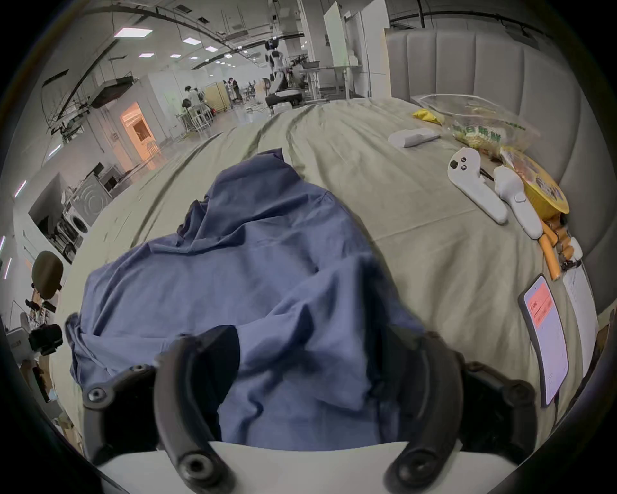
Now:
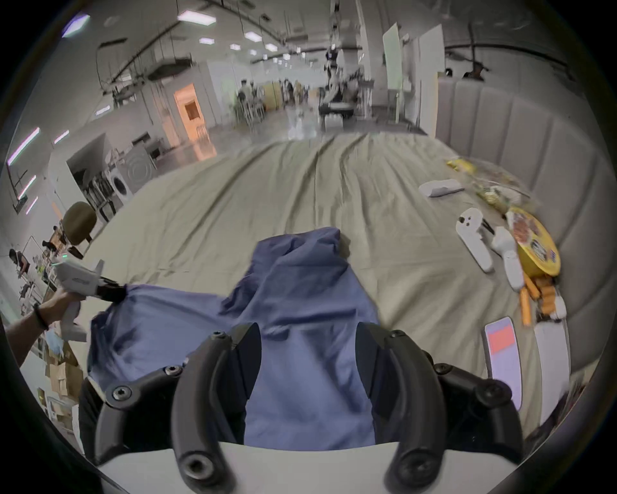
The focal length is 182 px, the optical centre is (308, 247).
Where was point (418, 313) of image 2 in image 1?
[439, 304]
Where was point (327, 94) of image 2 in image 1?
[273, 84]
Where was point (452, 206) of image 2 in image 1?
[435, 154]
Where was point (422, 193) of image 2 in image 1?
[394, 145]
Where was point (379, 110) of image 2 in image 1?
[328, 91]
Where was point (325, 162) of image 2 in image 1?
[269, 137]
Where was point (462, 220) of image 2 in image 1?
[454, 165]
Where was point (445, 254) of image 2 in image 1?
[448, 210]
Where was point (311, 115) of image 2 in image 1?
[260, 109]
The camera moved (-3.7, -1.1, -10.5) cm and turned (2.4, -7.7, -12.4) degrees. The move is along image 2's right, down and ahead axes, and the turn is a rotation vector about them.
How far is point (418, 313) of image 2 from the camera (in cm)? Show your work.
Same point in image 1: (439, 304)
Lens distortion: too large to triangulate
Depth ≈ 21.7 cm
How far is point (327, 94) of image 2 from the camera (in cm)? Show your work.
Same point in image 1: (273, 84)
Lens distortion: too large to triangulate
Depth ≈ 284.6 cm
